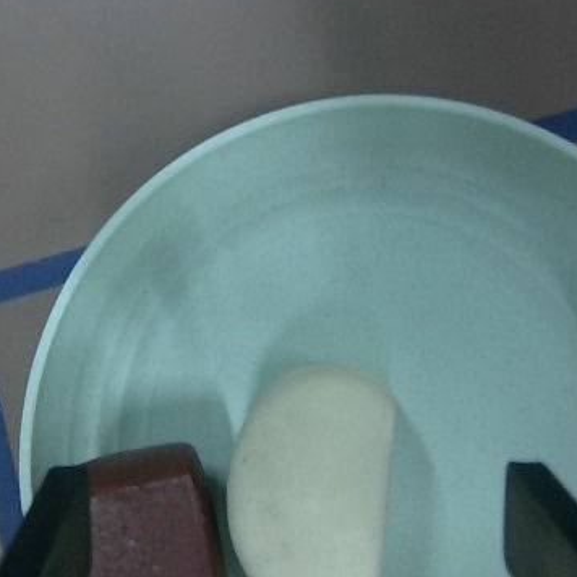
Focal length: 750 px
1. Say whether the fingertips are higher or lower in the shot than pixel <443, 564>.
The fingertips are higher in the shot.
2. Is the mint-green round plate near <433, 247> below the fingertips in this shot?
No.
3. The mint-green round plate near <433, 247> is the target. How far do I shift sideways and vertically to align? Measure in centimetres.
Move 4.7cm to the right and 4.2cm up to align with the mint-green round plate near <433, 247>.
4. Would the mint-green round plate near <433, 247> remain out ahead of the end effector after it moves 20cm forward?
no
